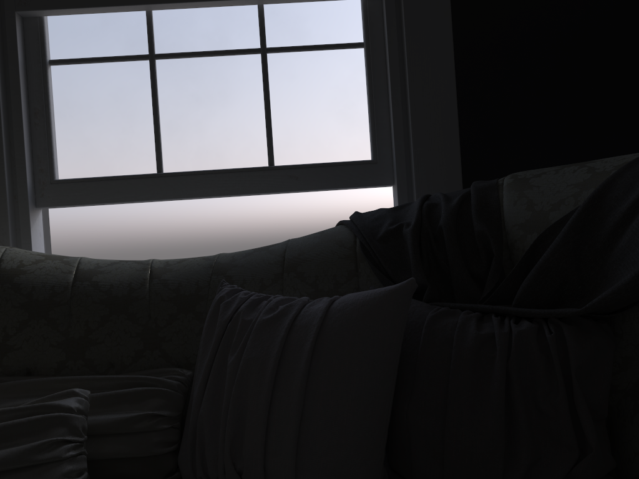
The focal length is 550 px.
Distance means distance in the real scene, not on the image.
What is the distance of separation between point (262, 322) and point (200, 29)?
1406 mm

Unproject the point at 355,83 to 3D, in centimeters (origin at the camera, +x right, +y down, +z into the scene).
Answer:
(14, -65, 215)

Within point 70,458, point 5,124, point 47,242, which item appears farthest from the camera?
point 47,242

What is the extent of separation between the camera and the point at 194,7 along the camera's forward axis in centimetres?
209

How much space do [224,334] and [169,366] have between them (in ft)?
0.90

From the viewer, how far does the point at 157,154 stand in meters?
2.12

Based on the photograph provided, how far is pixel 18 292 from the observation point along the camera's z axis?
1486 mm

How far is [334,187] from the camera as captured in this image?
2120 mm

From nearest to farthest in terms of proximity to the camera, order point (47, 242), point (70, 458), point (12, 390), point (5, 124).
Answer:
point (70, 458) < point (12, 390) < point (5, 124) < point (47, 242)

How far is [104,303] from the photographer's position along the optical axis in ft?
4.90

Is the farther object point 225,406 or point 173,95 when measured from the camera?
point 173,95

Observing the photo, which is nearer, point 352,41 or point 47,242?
point 352,41

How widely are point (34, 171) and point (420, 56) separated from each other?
1512mm

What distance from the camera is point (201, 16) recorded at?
213 cm

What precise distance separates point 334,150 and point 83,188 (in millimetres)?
966

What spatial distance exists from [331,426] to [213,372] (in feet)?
1.04

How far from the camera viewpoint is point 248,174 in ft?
6.93

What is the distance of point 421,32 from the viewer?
6.71 ft

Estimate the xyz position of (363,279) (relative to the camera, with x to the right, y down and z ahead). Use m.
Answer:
(0.12, 0.08, 1.47)

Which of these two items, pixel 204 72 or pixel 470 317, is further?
pixel 204 72

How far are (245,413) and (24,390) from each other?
1.94 feet

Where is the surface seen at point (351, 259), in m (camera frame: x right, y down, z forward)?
(0.09, 0.02, 1.51)

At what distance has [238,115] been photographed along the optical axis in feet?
7.01
